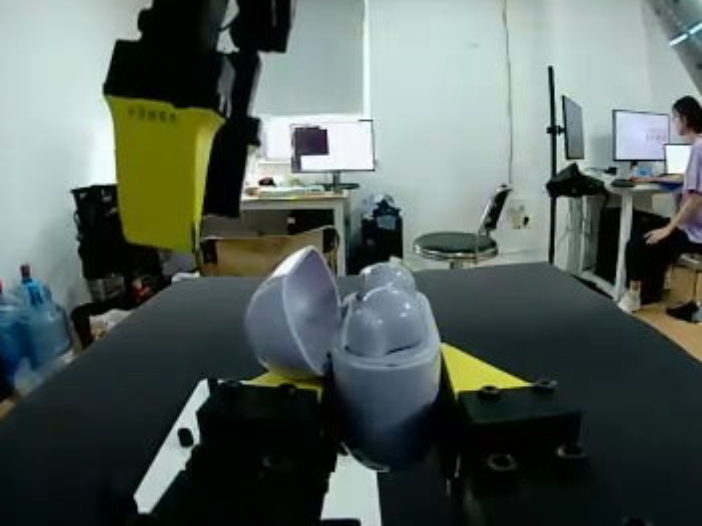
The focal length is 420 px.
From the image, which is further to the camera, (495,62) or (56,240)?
(495,62)

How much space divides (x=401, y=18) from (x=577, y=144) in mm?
1525

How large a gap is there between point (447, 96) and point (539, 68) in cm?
77.4

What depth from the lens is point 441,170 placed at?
285.1 cm

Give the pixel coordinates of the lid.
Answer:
(296, 307)

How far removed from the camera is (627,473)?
216 mm

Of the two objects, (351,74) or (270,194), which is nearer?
(270,194)

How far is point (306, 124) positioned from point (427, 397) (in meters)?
2.722

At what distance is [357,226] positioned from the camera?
2.805 m

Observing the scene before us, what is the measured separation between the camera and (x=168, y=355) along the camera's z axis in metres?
0.442

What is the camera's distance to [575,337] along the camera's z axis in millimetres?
423

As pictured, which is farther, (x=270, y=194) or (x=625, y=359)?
(x=270, y=194)

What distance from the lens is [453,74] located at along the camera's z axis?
2.691m

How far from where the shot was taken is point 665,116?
218.8 centimetres

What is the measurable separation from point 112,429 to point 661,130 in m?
3.166

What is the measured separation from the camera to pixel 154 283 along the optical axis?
2159 mm

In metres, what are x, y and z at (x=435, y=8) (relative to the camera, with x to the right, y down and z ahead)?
(0.594, -1.811, 2.572)

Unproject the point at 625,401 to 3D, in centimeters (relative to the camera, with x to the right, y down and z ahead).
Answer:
(22.8, 13.1, 29.2)
